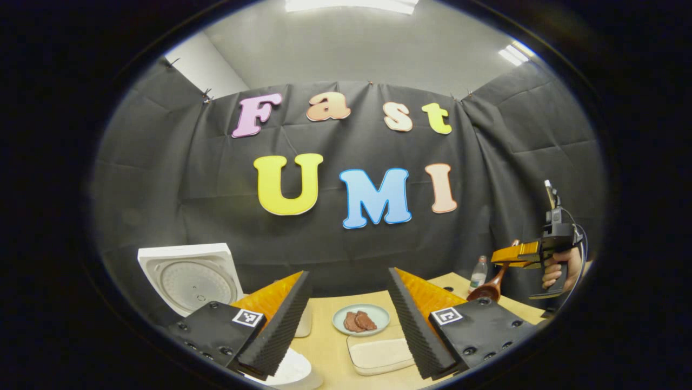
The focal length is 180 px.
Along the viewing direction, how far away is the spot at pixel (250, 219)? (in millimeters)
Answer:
782 millimeters
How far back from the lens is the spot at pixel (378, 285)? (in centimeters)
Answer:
83.8 centimeters
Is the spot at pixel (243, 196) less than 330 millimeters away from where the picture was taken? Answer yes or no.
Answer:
No
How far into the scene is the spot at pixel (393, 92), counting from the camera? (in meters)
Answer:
0.947 meters
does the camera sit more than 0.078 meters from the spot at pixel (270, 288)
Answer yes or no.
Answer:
Yes
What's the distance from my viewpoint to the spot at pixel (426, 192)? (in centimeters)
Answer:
89.8 centimeters
